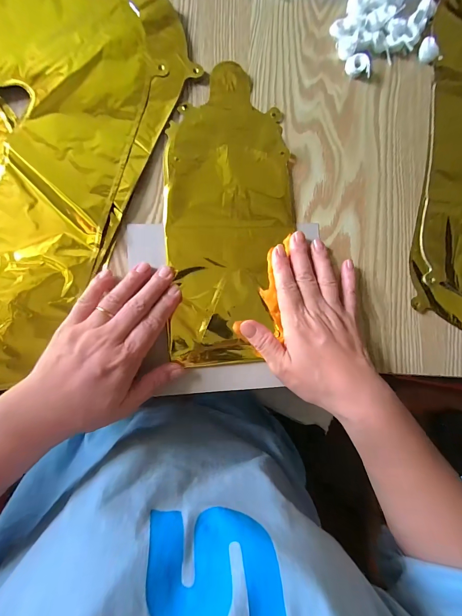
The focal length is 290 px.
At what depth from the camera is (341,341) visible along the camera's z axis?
0.838ft

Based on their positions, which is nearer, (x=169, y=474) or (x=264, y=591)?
(x=264, y=591)

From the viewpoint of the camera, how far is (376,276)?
0.311m

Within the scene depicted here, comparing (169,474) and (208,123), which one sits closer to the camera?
(169,474)

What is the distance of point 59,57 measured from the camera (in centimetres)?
27.5

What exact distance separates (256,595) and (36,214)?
1.062ft

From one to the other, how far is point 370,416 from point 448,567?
13.6cm

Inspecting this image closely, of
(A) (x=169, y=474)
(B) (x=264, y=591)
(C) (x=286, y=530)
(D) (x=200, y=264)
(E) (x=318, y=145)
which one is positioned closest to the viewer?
(B) (x=264, y=591)

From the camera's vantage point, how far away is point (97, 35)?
0.925ft

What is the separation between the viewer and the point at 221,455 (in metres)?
0.297

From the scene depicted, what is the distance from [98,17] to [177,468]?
430mm

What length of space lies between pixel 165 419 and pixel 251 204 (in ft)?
0.805

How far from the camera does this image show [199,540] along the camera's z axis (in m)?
0.177

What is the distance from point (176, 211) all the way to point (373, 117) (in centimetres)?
24.6

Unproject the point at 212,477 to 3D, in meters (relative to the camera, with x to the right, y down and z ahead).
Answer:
(-0.016, 0.144, 0.247)

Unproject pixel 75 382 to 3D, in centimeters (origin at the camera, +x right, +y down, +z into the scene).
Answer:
(-11.7, 5.6, 21.9)

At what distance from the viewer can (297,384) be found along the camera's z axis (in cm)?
25.4

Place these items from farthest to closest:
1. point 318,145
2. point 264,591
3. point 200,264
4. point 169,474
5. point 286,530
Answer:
point 318,145 > point 200,264 > point 169,474 > point 286,530 > point 264,591

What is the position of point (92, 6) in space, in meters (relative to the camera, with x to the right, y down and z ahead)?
(-0.136, -0.295, 0.285)

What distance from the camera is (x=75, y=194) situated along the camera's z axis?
0.888 feet

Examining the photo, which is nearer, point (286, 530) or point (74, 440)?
point (286, 530)

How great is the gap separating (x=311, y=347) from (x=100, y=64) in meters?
0.333

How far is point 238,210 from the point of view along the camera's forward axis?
29.2cm
